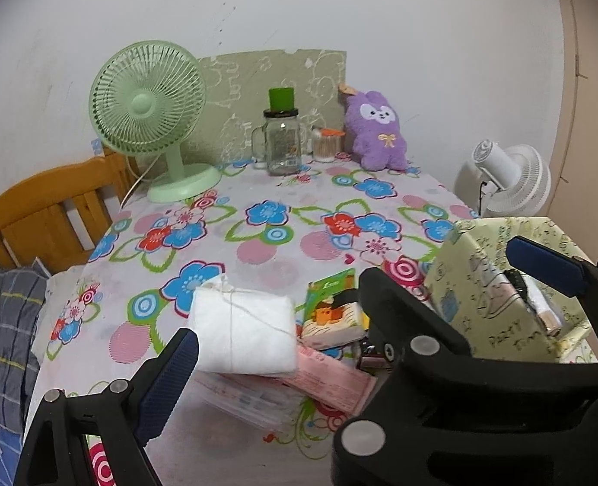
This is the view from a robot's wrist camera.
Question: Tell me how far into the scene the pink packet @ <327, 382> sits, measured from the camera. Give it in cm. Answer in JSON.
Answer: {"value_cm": 19.4}

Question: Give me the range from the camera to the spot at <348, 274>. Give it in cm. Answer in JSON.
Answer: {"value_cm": 24.9}

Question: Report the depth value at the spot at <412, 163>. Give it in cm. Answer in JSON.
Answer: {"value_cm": 63.1}

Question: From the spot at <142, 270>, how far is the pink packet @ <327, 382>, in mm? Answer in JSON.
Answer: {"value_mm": 283}

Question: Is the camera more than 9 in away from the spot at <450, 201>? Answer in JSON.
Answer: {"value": true}

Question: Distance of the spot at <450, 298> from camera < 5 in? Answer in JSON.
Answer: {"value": false}

